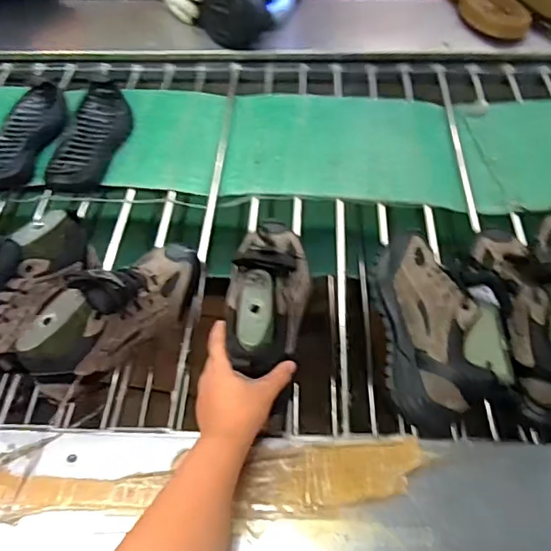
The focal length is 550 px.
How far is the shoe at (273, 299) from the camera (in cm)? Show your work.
Edges: (282, 223), (252, 378)
True size across the line of sight ≈ 19.3 cm
Size in the image = √((282 - 252)² + (378 - 223)²) = 158 px
Distance from the camera = focal length × true size / size in the image = 550 × 19.3 / 158 = 67.2 cm
